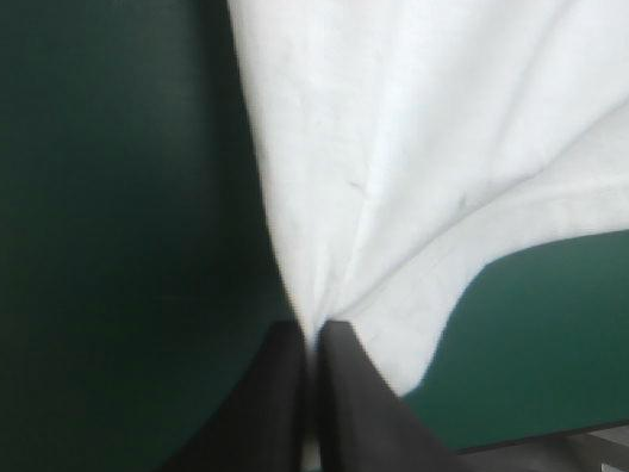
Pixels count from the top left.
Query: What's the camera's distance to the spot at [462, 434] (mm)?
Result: Roughly 234mm from the viewpoint.
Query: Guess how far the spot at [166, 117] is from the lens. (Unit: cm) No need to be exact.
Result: Looks like 19cm.
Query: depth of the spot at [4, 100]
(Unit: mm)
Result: I'd say 176mm.
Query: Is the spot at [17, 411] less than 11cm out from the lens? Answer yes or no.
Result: No
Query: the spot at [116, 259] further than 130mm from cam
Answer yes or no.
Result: Yes
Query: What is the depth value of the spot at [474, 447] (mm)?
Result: Estimated at 236mm.
